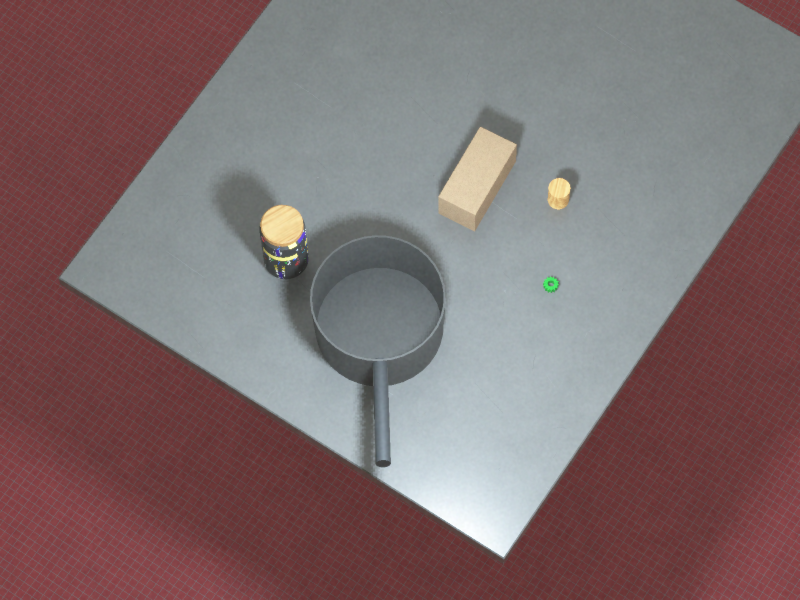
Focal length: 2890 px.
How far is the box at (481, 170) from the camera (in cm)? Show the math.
Physical span ≈ 14.6 cm
Edge pixels: (453, 219), (501, 137)
Span in pixels = √((501 - 453)² + (219 - 137)²) = 95 px
Depth = focal length · physical span / span in pixels = 2890 · 14.6 / 95 = 444.1 cm
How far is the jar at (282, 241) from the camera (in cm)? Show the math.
Physical span ≈ 6.7 cm
Edge pixels: (261, 244), (306, 239)
Span in pixels = √((306 - 261)² + (244 - 239)²) = 45 px
Depth = focal length · physical span / span in pixels = 2890 · 6.7 / 45 = 430.3 cm
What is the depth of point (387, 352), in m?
4.345
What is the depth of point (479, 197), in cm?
437.3
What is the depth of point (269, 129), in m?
4.491
